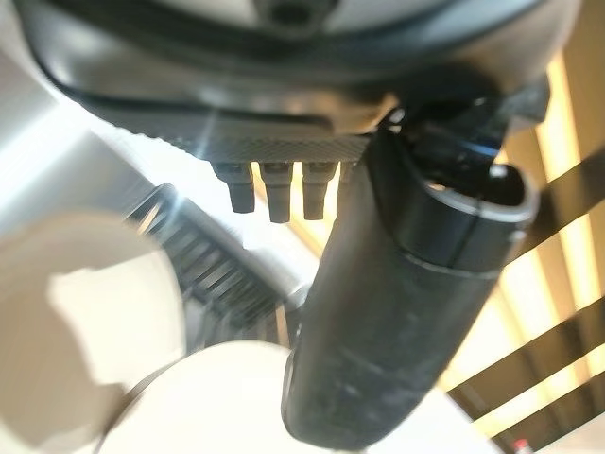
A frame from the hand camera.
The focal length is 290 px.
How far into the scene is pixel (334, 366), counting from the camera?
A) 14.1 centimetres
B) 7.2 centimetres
B) 7.2 centimetres
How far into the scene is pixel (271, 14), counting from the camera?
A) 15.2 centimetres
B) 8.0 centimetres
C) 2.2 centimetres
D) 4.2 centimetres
D) 4.2 centimetres
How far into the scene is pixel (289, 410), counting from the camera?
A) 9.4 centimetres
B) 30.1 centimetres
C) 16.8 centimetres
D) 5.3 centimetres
A) 9.4 centimetres
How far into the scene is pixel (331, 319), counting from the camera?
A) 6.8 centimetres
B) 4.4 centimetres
A) 6.8 centimetres
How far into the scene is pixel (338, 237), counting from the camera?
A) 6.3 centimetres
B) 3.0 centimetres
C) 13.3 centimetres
A) 6.3 centimetres
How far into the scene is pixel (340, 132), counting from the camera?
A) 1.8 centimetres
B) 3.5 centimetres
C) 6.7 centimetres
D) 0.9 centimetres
C) 6.7 centimetres
